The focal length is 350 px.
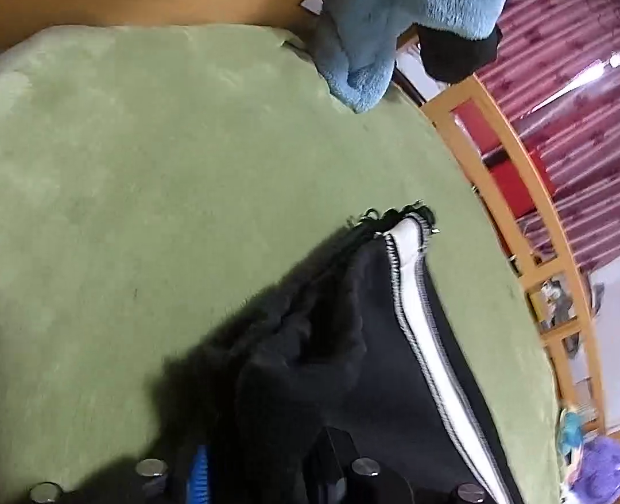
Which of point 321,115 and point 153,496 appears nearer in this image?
point 153,496

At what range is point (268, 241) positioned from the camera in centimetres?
17.3

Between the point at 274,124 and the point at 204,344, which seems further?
the point at 274,124

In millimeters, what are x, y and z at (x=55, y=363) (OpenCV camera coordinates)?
(-66, 27, 71)

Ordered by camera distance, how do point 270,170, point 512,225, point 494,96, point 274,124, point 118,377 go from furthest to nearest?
1. point 494,96
2. point 512,225
3. point 274,124
4. point 270,170
5. point 118,377

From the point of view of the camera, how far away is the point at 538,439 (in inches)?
25.19

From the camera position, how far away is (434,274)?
1.316 feet

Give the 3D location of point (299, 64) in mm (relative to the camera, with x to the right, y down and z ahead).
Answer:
(-5, -239, 404)

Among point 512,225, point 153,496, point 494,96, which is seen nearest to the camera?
point 153,496

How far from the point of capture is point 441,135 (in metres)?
1.033

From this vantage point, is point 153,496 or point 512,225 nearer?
point 153,496

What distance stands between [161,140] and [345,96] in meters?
0.378

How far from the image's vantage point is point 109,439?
7.2 centimetres

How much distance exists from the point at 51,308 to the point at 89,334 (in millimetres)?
14

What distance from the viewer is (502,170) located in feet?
6.530

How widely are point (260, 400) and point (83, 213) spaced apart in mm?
84

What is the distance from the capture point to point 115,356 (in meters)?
0.086

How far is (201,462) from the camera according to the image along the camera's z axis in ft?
0.248

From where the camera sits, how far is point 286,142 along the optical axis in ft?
0.850

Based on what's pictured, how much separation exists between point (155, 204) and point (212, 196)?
1.34 inches

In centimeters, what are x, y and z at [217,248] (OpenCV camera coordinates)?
(-3.7, -0.2, 14.1)

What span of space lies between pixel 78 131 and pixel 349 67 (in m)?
0.439

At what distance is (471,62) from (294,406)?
2.660 ft
